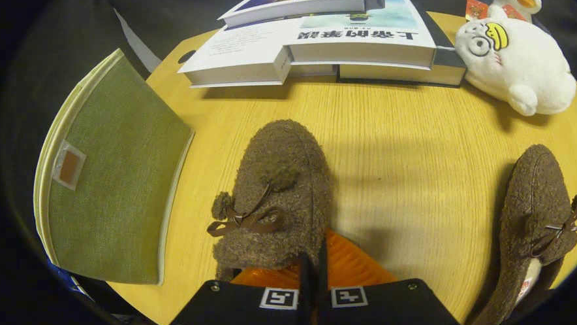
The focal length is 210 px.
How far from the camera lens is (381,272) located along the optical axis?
84 mm

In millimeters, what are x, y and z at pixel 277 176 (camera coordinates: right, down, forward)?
(-7, 10, 133)

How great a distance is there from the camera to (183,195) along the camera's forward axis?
255 millimetres

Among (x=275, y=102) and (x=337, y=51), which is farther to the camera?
(x=275, y=102)

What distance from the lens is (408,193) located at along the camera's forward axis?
17.6cm

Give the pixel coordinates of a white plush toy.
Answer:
(517, 67)

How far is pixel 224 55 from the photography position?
0.242 meters

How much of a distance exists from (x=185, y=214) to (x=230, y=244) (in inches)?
6.19

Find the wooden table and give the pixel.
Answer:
(413, 165)

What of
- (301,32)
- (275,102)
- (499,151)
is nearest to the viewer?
(499,151)

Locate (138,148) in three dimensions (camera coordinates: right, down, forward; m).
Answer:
(-0.170, -0.013, 0.198)

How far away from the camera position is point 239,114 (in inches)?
11.22

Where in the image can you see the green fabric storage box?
[113,191]

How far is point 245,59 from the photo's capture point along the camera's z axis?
0.220 meters

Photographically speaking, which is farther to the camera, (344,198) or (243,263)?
(344,198)

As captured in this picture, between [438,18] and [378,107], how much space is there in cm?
36.0

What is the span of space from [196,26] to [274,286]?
80.6 centimetres

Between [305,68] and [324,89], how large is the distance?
40 millimetres

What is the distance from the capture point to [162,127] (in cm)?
23.2

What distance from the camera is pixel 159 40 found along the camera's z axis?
2.051ft
